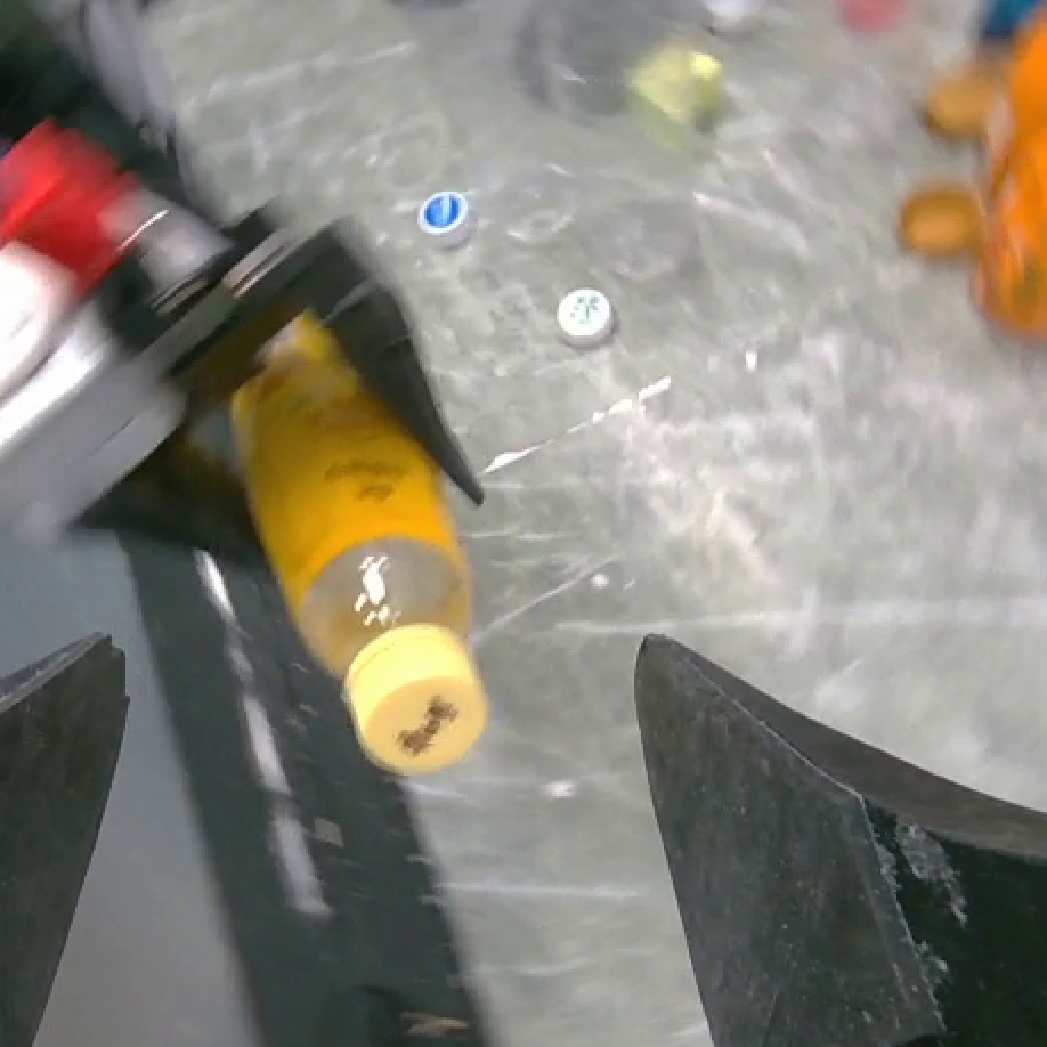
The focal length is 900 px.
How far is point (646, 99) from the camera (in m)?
0.527
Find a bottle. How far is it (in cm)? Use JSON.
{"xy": [345, 491], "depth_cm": 24.8}
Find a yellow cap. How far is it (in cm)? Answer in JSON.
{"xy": [411, 685], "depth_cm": 19.8}
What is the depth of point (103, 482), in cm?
17.7
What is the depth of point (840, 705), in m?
0.407
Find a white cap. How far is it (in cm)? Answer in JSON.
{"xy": [585, 313], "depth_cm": 49.5}
